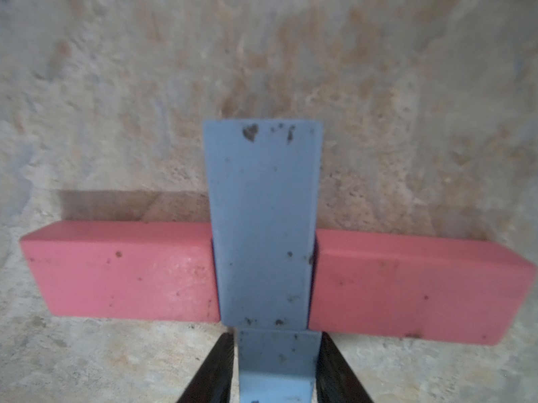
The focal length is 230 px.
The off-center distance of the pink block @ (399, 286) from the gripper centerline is 3.7 centimetres to the right.
